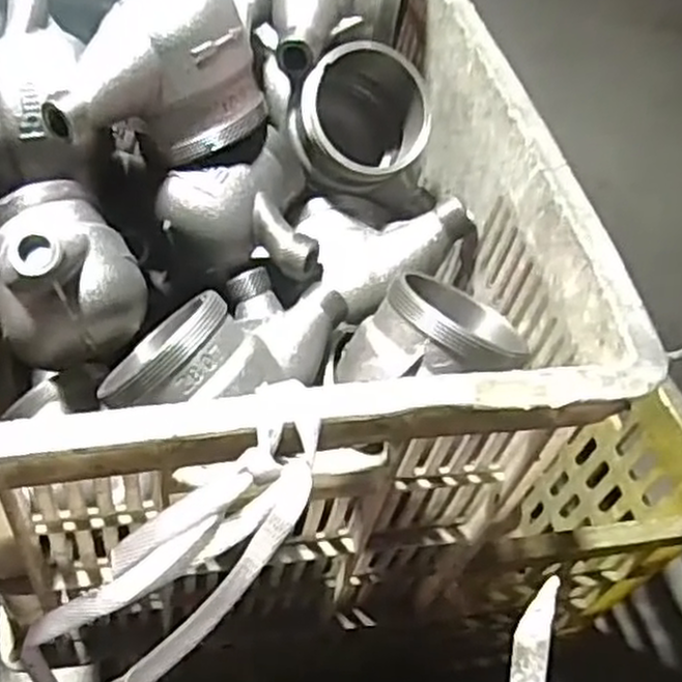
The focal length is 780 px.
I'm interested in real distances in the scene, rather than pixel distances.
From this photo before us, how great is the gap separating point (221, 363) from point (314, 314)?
0.07 meters

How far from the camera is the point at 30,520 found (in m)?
0.33

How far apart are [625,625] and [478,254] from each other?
610 mm

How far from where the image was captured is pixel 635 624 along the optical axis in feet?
3.00

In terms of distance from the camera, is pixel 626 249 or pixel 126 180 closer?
pixel 126 180

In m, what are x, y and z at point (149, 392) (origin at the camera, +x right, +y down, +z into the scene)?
(-0.089, 0.024, 0.354)

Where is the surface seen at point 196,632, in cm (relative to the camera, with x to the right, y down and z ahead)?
(-5.1, 10.4, 26.4)

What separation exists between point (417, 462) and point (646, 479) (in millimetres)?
439

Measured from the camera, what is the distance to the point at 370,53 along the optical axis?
0.49 meters

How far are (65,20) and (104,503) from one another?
29.8cm

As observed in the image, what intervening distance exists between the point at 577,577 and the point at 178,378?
480 millimetres

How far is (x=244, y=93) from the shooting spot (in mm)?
446

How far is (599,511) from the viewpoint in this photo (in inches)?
31.79

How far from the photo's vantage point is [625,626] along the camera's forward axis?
2.985ft

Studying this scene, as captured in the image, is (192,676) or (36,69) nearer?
(36,69)

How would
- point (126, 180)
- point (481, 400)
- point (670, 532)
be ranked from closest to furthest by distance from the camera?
point (481, 400), point (126, 180), point (670, 532)

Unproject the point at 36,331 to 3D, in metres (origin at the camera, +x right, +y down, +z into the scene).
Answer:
(-0.155, -0.006, 0.384)

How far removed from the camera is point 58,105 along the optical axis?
391mm

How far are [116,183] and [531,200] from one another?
23.8cm

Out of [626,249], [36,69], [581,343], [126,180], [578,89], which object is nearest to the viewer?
[581,343]

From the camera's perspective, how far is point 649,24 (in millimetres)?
2016

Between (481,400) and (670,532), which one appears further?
(670,532)

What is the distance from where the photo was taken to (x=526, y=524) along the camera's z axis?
0.93 meters
